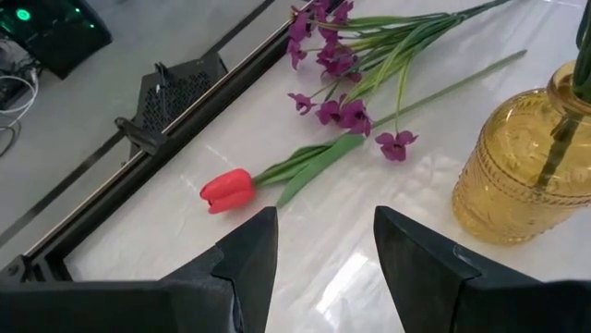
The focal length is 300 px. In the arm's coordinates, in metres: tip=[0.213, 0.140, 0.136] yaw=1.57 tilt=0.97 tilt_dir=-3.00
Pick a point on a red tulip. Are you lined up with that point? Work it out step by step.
Red tulip: pixel (226, 189)
Going straight down, the gripper lands at: (350, 300)
Error right in the picture ≈ -0.098 m
Error up in the picture ≈ 0.089 m
Picture right, in the arm's axes = (cos(yaw), sin(yaw)) = (cos(1.57), sin(1.57)) = (0.001, 1.000)
Picture up, in the arm's axes = (-sin(yaw), cos(yaw)) = (-1.000, 0.001)
Move = error right · picture right + error up · picture up = -0.098 · (0.001, 1.000) + 0.089 · (-1.000, 0.001) = (-0.089, -0.098) m
New position = tip + move = (0.213, 0.140) + (-0.089, -0.098) = (0.124, 0.042) m
Length of the move = √((-0.089)² + (-0.098)²) = 0.132 m
Lined up (within 0.02 m)? 0.132 ≥ 0.02, so no
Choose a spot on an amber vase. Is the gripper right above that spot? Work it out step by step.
Amber vase: pixel (522, 176)
Going straight down, the gripper lands at: (350, 300)
Error right in the picture ≈ 0.094 m
Error up in the picture ≈ 0.034 m
Picture right, in the arm's axes = (cos(yaw), sin(yaw)) = (cos(1.57), sin(1.57)) = (0.001, 1.000)
Picture up, in the arm's axes = (-sin(yaw), cos(yaw)) = (-1.000, 0.001)
Move = error right · picture right + error up · picture up = 0.094 · (0.001, 1.000) + 0.034 · (-1.000, 0.001) = (-0.034, 0.094) m
New position = tip + move = (0.213, 0.140) + (-0.034, 0.094) = (0.179, 0.234) m
Length of the move = √((-0.034)² + 0.094²) = 0.100 m
Lined up (within 0.02 m)? 0.100 ≥ 0.02, so no
